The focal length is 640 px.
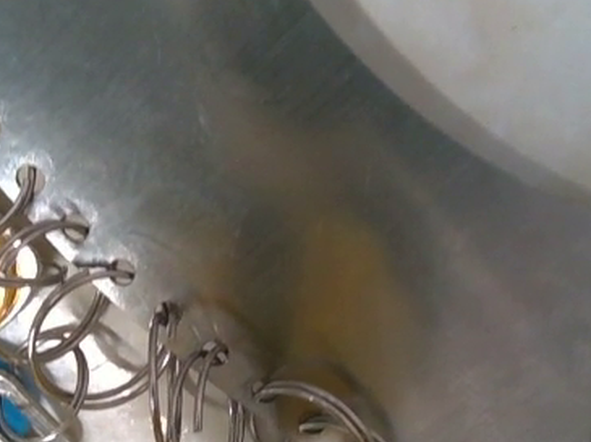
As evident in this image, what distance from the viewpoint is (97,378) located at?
0.10 meters

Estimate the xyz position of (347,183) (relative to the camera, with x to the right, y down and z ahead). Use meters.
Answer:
(0.007, -0.005, 0.097)

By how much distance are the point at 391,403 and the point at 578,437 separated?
31 mm

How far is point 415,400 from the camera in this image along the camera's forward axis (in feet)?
0.34

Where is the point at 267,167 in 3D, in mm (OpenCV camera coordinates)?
(-4, -8, 96)

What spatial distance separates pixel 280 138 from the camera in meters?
0.10

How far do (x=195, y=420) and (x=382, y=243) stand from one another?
0.04 metres

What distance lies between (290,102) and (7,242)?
4.8 centimetres

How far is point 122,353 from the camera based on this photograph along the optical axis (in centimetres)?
10.3

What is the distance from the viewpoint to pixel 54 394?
0.10 metres

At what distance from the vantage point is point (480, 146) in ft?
0.32

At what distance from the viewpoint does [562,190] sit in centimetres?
9.8

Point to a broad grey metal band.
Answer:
[358, 164]

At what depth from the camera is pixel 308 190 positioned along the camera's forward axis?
97mm
